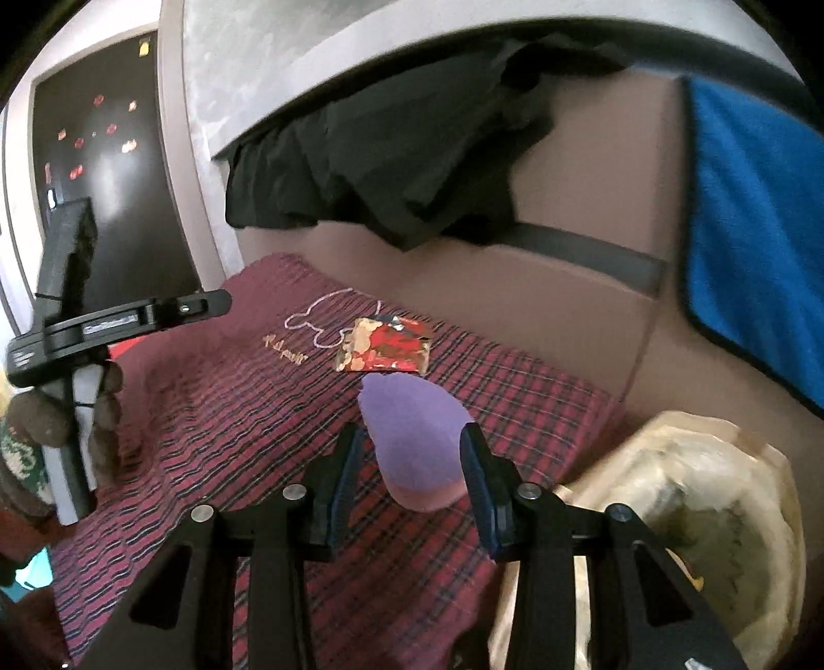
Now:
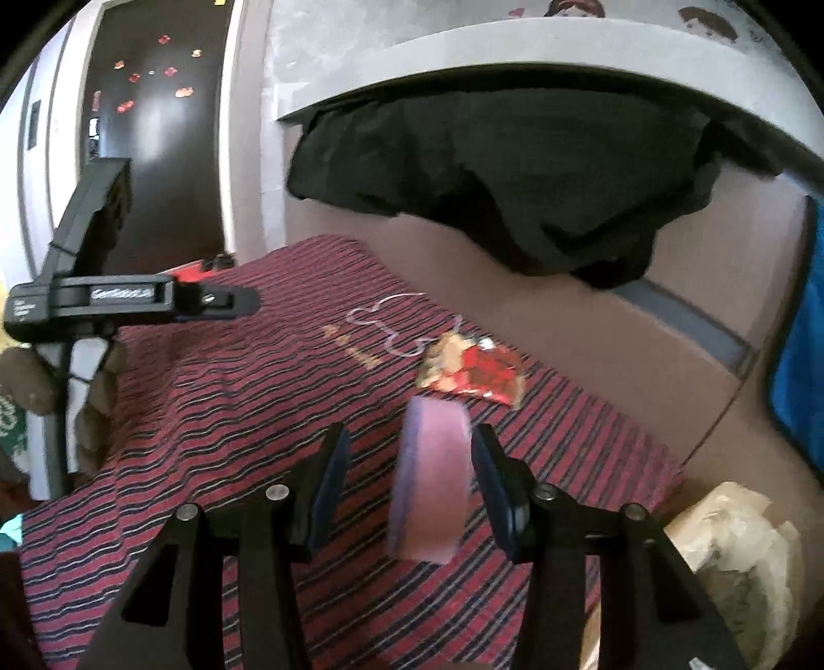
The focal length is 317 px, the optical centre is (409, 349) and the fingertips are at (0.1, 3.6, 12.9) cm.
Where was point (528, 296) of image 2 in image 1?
[430, 266]
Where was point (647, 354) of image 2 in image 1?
[547, 295]
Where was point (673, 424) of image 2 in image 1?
[597, 358]
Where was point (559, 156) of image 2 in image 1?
[403, 136]
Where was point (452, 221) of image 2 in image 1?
[354, 218]
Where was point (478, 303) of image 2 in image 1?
[394, 285]
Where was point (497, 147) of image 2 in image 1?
[355, 146]
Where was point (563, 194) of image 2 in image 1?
[413, 169]
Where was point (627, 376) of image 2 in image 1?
[534, 321]
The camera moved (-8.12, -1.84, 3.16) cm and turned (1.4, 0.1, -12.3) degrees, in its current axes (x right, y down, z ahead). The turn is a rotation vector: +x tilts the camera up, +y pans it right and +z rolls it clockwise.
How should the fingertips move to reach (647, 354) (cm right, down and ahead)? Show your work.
Match in image 1: (547, 295)
Lens distortion: too large to triangulate
Depth ≈ 21.0 cm
Right of the camera ≈ 19.9 cm
Down from the camera ≈ 0.5 cm
From the fingertips = (right, down, depth) − fingertips = (19.9, 0.5, 21.0) − (0.1, 3.6, 12.9) = (19.8, -3.1, 8.1) cm
Is that point where the fingertips would close? no
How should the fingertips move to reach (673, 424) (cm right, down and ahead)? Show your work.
Match in image 1: (597, 358)
Lens distortion: too large to triangulate
Depth ≈ 19.9 cm
Right of the camera ≈ 23.1 cm
Down from the camera ≈ 6.6 cm
From the fingertips = (right, down, depth) − fingertips = (23.1, 6.6, 19.9) − (0.1, 3.6, 12.9) = (23.0, 3.0, 7.0) cm
Is that point where the fingertips would close? no
